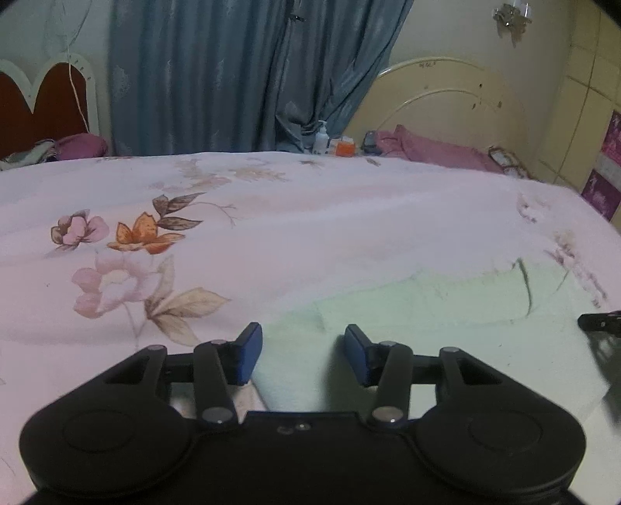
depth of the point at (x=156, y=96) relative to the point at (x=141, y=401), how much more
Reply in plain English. That's about 94.2 centimeters.
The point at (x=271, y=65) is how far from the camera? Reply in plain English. It's roughly 108.0 centimeters from the lens.
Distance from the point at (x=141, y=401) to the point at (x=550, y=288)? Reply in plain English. Around 37.1 centimeters, point to point.
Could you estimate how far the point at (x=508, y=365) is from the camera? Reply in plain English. 16.0 centimeters.
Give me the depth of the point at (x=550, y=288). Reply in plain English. Around 23.9 centimeters.
